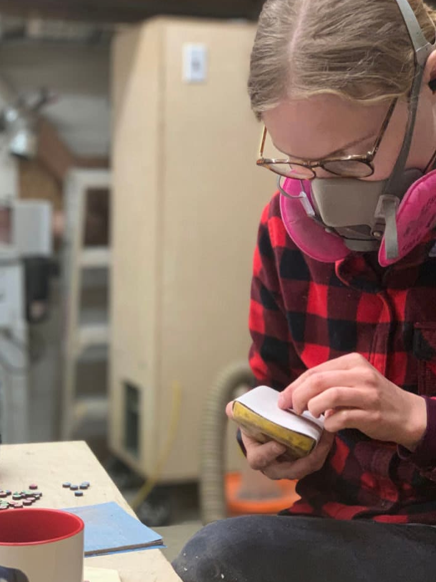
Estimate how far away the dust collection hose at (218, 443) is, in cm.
207.8
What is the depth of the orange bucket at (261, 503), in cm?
242.0
